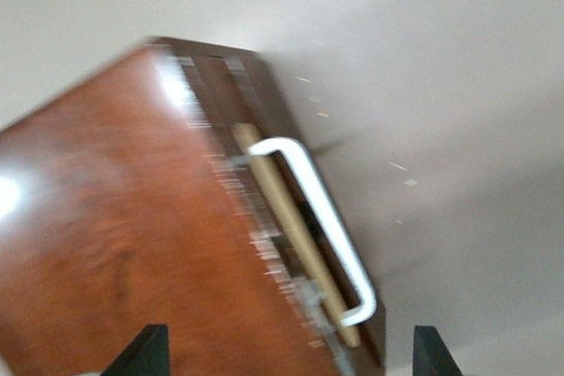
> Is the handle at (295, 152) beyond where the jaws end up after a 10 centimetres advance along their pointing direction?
yes
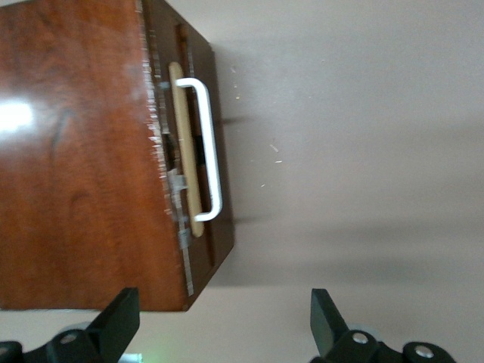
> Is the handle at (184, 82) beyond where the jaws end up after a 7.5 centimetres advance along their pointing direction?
yes
